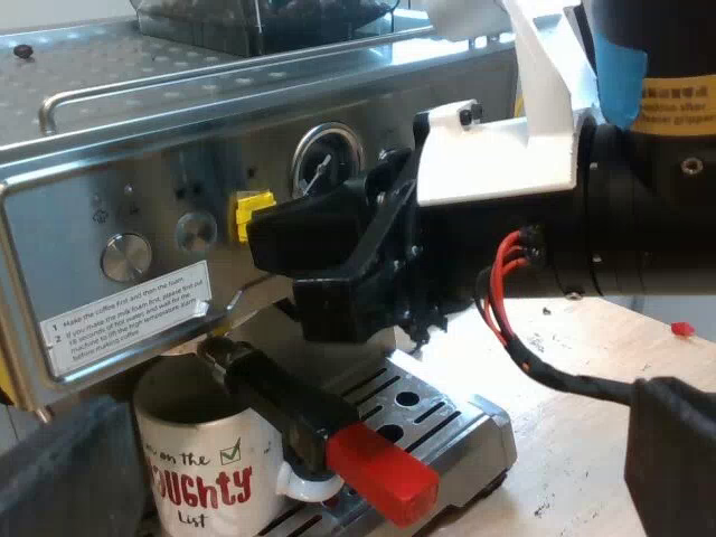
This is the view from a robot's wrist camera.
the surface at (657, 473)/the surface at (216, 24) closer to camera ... the surface at (657, 473)
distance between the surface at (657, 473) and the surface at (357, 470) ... 0.179 metres
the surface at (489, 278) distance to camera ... 0.238 metres
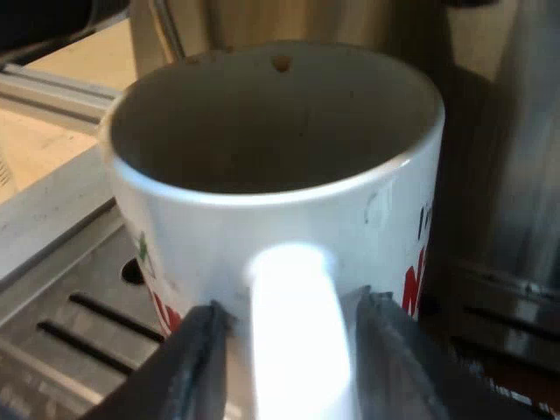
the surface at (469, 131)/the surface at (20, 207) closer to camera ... the surface at (469, 131)
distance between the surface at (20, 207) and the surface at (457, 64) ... 0.224 metres
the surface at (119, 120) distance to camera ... 0.143 metres
